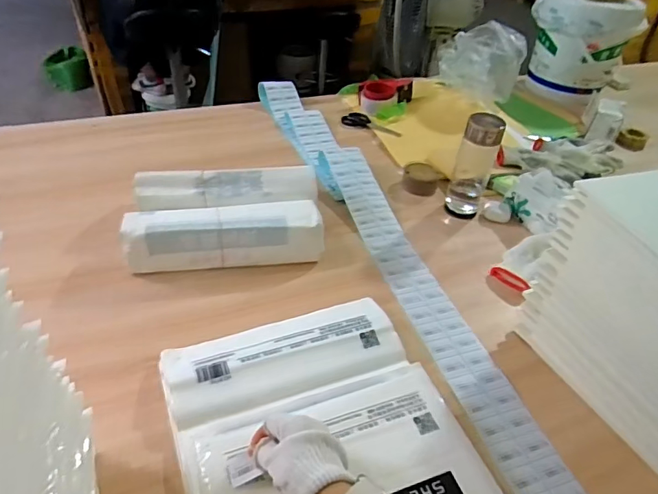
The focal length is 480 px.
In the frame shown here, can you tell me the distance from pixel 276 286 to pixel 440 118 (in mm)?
682

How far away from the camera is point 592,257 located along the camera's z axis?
1.877 feet

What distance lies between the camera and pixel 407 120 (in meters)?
1.14

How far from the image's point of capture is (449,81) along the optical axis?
123.9cm

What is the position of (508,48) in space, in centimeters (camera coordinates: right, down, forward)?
(42.3, -46.8, 112.6)

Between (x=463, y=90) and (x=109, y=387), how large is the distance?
3.430ft

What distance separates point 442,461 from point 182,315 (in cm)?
39.6

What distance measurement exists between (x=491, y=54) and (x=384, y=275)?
0.70 metres

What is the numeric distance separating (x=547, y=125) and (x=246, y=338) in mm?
1016

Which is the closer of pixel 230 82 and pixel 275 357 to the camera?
pixel 275 357

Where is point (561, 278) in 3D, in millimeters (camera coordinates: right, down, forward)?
(301, 41, 617)

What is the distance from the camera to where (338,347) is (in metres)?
0.62

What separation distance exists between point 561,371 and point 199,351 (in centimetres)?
48.6

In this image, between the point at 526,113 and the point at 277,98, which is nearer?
the point at 277,98

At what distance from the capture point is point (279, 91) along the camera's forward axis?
117.7cm

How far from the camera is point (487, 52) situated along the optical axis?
1.13 meters

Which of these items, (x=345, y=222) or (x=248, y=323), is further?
(x=345, y=222)

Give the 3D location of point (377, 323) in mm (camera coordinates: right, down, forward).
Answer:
(67, 105, 657)

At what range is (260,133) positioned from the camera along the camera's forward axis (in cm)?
107.7

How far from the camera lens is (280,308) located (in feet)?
2.32

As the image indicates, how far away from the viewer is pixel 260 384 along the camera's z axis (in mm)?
578

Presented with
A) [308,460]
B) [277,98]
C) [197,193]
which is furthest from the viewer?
[277,98]

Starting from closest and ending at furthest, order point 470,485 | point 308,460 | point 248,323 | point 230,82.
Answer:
point 308,460 → point 470,485 → point 248,323 → point 230,82
